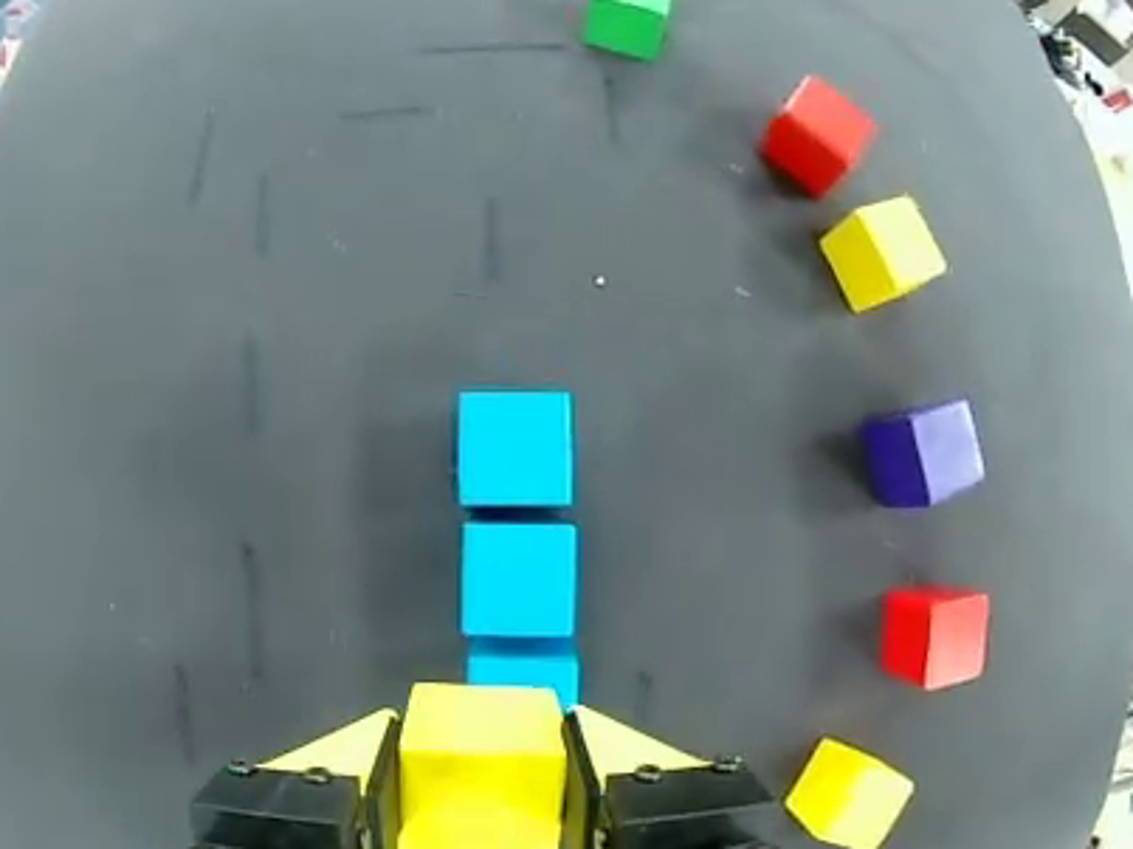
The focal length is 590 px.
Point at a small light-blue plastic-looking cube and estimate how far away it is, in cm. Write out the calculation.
Location: (514, 438)
Endpoints: (457, 448), (570, 448)
Apparent span = 570 - 457 = 113 px
Actual span: about 3.0 cm
Depth = focal length * actual span / apparent span = 590 * 3.0 / 113 = 15.7 cm
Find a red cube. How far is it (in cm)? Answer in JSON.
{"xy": [821, 133], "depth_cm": 15.2}
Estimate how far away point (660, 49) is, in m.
0.187
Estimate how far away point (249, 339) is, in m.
0.192
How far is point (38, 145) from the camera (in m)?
0.201
